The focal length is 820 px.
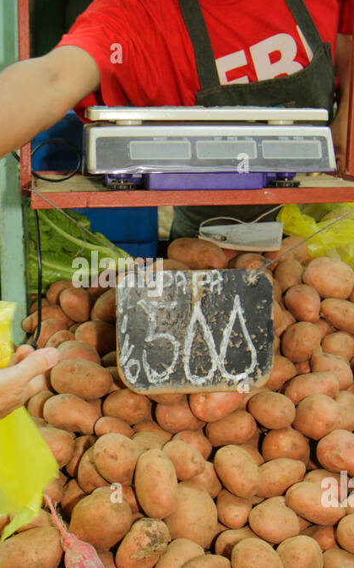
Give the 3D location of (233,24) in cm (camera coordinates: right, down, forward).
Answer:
(15, -71, 230)

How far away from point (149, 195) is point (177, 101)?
0.70 m

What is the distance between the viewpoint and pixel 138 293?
1753 millimetres

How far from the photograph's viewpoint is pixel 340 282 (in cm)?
210

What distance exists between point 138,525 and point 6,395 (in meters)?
0.67

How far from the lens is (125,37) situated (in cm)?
217

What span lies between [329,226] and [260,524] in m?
0.90

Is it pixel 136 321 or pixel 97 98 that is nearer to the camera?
pixel 136 321

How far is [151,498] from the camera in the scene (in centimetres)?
163

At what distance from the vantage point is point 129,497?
1686 mm

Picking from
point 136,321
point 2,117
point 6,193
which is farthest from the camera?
point 6,193

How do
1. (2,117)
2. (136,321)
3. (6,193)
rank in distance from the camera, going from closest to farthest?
(2,117) < (136,321) < (6,193)

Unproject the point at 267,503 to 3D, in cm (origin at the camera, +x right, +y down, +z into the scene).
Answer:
(19, 47, 174)

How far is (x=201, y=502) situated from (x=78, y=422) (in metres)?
0.33

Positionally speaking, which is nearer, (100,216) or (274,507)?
(274,507)

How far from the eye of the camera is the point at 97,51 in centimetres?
202

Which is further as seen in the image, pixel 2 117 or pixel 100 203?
pixel 100 203

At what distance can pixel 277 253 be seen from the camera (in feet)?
7.13

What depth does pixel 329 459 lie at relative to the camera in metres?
1.80

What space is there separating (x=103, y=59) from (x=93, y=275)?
0.56 metres

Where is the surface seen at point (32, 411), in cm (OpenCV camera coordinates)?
(-34, 30, 190)

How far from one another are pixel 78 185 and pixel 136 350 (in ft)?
1.34

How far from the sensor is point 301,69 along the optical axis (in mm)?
2322
